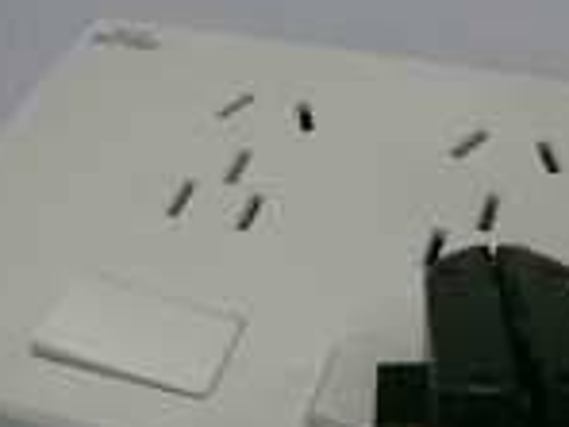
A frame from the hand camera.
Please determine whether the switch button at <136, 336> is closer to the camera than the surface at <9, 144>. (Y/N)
Y

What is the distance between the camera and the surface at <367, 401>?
10.5 cm

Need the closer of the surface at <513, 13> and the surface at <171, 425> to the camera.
the surface at <171, 425>

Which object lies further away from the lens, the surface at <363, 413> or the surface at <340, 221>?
the surface at <340, 221>

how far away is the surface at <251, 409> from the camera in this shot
11.5 cm

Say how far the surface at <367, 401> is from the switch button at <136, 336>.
3.8 cm

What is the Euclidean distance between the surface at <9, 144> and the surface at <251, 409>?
7.6 cm

